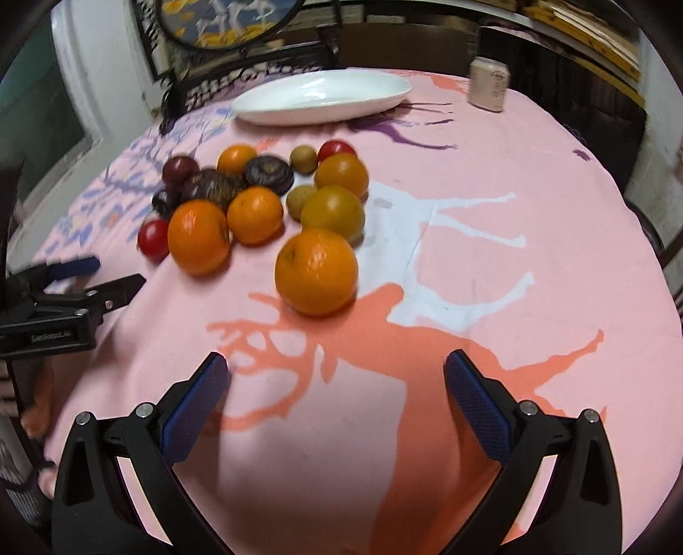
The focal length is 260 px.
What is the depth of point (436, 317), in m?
0.12
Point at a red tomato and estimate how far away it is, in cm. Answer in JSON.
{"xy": [333, 147], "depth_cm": 19.3}
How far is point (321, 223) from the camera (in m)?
0.14
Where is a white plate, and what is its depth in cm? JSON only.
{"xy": [319, 97], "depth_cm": 34.1}
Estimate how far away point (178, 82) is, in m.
0.36
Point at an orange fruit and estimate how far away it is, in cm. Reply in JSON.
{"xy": [316, 267], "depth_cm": 11.2}
